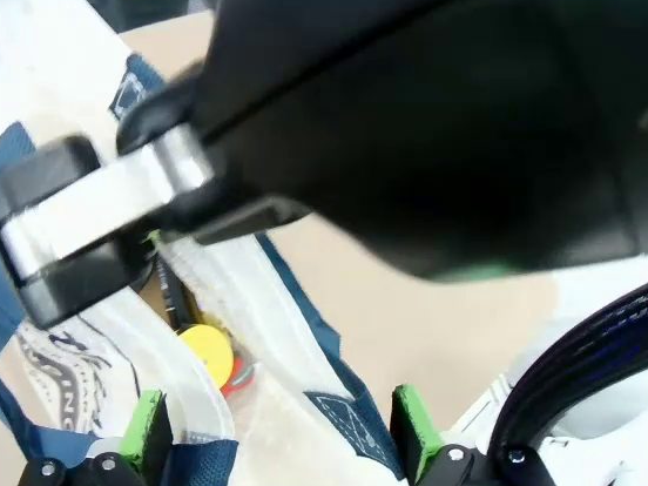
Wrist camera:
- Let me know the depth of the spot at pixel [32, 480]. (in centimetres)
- Estimated at 7.8 centimetres.
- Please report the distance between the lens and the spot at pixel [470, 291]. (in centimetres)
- The depth is 50.3 centimetres.
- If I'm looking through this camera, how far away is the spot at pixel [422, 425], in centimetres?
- That's 11.1 centimetres.
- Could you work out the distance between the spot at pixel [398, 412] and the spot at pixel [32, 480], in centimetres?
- About 10.8 centimetres, straight-line.
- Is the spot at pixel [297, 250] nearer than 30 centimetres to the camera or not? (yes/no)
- No.
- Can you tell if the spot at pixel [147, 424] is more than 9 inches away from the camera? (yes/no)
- No.
